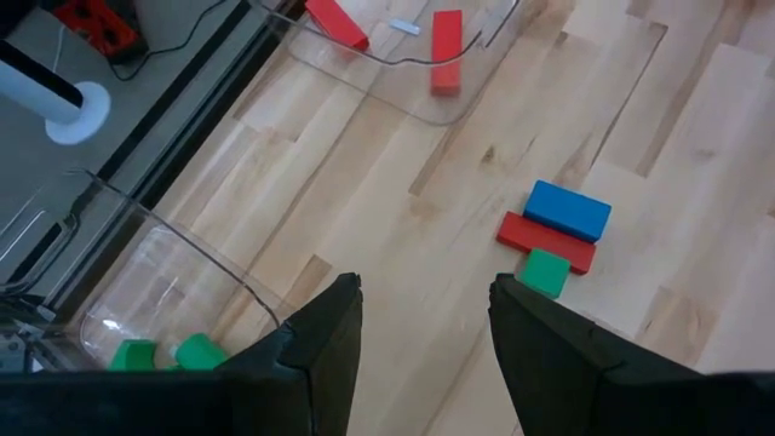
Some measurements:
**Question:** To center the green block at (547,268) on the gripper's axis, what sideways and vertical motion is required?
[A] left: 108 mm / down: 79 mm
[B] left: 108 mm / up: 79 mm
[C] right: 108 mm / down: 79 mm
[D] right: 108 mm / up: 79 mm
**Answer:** C

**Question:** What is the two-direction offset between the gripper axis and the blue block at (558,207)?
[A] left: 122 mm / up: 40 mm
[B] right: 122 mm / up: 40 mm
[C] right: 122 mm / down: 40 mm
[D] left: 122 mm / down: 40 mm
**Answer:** C

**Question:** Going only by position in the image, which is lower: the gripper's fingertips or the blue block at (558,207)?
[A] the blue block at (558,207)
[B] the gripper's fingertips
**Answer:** B

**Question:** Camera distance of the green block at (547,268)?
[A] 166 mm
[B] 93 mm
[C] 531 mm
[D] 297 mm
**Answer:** D

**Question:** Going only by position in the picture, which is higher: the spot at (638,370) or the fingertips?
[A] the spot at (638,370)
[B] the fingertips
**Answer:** B

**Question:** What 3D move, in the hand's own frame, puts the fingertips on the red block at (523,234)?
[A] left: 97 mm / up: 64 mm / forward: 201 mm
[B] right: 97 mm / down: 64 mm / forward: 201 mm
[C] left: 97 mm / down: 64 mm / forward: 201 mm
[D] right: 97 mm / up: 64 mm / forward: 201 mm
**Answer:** B

